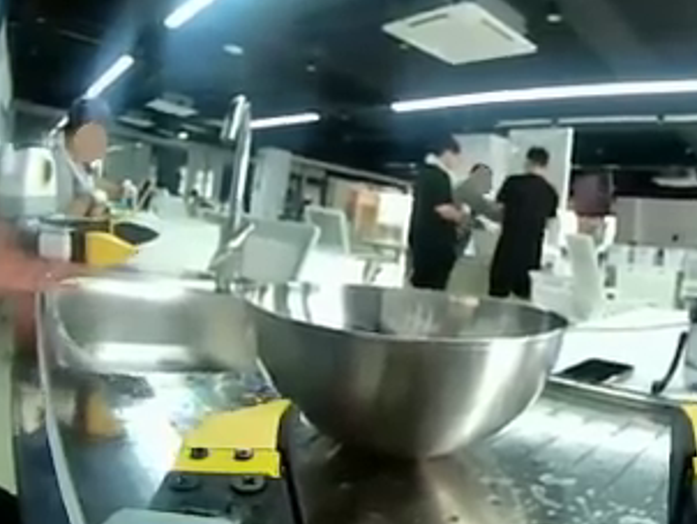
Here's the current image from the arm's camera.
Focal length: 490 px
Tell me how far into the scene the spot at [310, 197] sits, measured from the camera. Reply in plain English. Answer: Relative to the camera, the spot at [310, 197] sits at a depth of 5.81 m.
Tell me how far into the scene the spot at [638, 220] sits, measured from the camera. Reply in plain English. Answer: Relative to the camera, the spot at [638, 220] sits at a depth of 4.61 m.
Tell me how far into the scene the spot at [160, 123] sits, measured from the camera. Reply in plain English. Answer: Relative to the camera, the spot at [160, 123] sits at a depth of 5.71 m.
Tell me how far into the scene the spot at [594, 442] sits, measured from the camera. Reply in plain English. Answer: Relative to the camera, the spot at [594, 442] sits at a depth of 0.29 m.
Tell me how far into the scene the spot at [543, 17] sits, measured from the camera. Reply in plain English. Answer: Relative to the camera, the spot at [543, 17] sits at a depth of 2.94 m.
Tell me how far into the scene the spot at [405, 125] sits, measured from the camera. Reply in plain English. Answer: Relative to the camera, the spot at [405, 125] sits at a depth of 5.31 m.
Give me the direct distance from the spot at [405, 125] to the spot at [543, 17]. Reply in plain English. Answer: Taking depth into account, the spot at [405, 125] and the spot at [543, 17] are 2.49 m apart.
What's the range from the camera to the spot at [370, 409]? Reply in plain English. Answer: Measured from the camera, the spot at [370, 409] is 0.22 m away.
